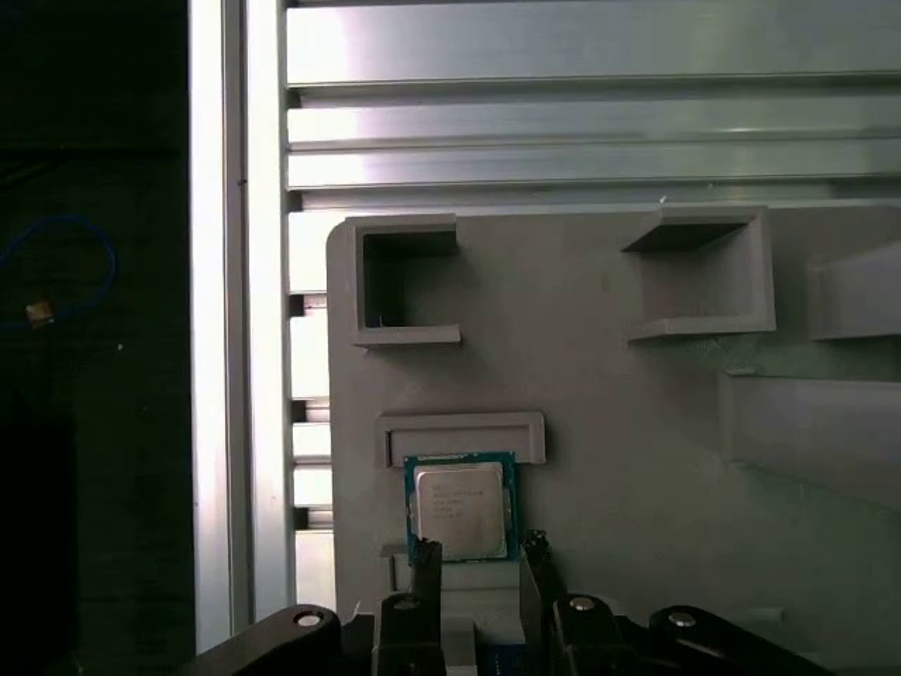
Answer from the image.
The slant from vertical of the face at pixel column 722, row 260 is 2°.
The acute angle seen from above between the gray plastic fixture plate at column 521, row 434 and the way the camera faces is 88°.
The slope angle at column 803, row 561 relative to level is 1°.
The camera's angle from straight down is 2°.
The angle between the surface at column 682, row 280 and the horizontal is 1°.
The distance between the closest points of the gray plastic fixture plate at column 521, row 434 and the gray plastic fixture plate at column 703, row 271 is 40 mm.
